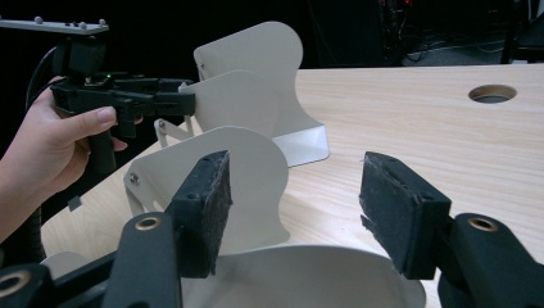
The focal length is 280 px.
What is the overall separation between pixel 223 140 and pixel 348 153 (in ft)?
0.652

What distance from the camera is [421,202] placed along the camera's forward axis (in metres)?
0.068

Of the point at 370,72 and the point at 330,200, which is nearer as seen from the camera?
the point at 330,200

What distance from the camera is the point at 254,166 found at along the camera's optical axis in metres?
0.239

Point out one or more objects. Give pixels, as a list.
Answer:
- white folding sheet-metal bracket [302, 275]

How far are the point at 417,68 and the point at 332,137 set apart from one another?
223mm

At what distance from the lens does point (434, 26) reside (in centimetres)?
192.2

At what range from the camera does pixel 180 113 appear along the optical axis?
0.307 metres

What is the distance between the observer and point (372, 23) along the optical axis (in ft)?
5.163

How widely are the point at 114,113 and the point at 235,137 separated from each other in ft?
0.452

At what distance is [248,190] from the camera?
0.248 m

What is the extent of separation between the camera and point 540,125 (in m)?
0.298

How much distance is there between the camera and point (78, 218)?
0.469 meters

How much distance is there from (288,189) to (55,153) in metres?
0.251

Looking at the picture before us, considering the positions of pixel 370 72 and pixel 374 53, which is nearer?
pixel 370 72

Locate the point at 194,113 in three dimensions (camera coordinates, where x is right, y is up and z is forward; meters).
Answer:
(-0.087, 0.045, 0.313)

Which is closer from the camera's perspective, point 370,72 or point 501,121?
point 501,121

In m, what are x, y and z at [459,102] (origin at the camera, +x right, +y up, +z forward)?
(0.255, 0.070, 0.375)
